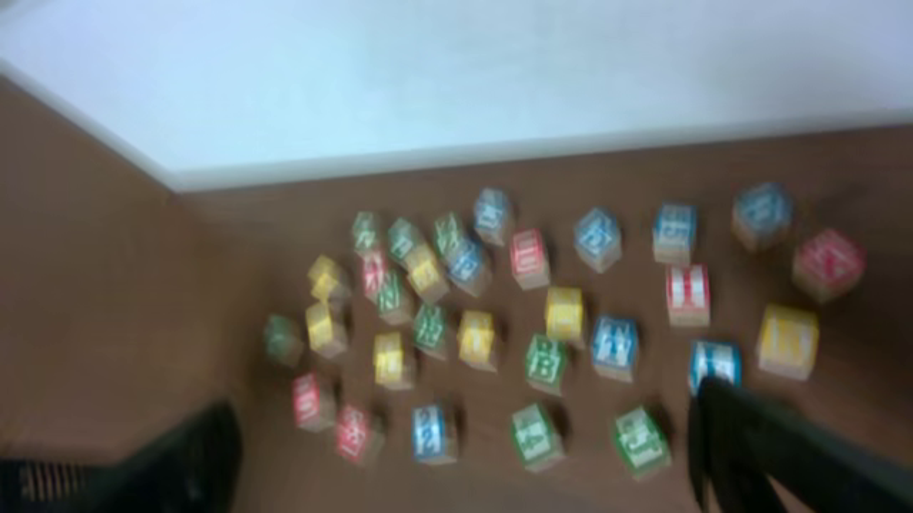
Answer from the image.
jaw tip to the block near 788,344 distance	0.32m.
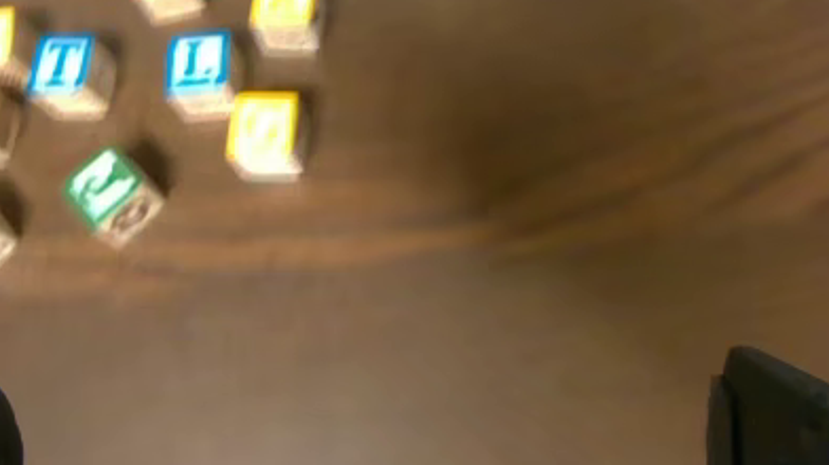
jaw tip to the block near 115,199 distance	0.24m.
